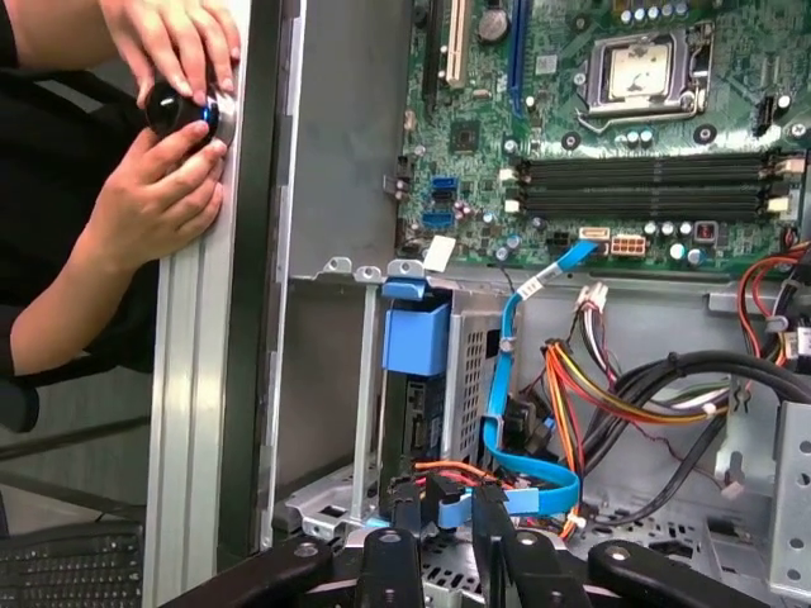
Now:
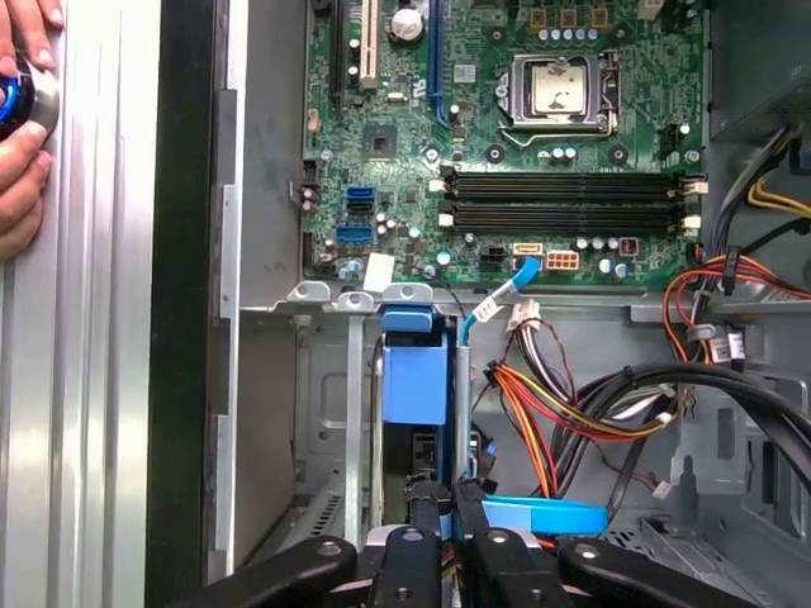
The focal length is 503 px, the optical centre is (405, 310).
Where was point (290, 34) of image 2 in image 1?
[389, 48]
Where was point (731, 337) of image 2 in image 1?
[801, 331]
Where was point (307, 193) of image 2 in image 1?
[399, 184]
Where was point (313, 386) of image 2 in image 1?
hidden
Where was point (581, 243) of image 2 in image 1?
[648, 228]
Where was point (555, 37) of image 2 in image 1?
[639, 17]
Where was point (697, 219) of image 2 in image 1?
[784, 201]
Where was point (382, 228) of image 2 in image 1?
[458, 214]
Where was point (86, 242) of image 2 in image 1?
hidden
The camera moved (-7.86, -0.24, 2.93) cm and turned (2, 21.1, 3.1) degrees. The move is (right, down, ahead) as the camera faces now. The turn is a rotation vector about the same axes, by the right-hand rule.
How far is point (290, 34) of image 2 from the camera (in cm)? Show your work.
In image 1: (389, 48)
Lens distortion: small
With the camera's turn undone = (389, 48) rotated by (-2, -21.1, -3.1) degrees = (179, 54)
Shift in x = 179 − 290 = -111 px
Pixels from centre = 179 − 405 = -226 px
Depth = (focal length × move right − pixels from centre × move ahead) ÷ shift = (503 × (-7.86) − (-226) × 2.93) ÷ (-111) = (-3953.58 − (-662.18)) ÷ (-111) = -3291.4 ÷ (-111) = 29.7 cm
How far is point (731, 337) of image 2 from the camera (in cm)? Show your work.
In image 1: (801, 331)
Lens distortion: small
With the camera's turn undone = (801, 331) rotated by (-2, -21.1, -3.1) degrees = (561, 330)
Shift in x = 561 − 731 = -170 px
Pixels from centre = 561 − 405 = 156 px
Depth = (focal length × move right − pixels from centre × move ahead) ÷ shift = (503 × (-7.86) − 156 × 2.93) ÷ (-170) = (-3953.58 − 457.08) ÷ (-170) = -4410.66 ÷ (-170) = 25.9 cm
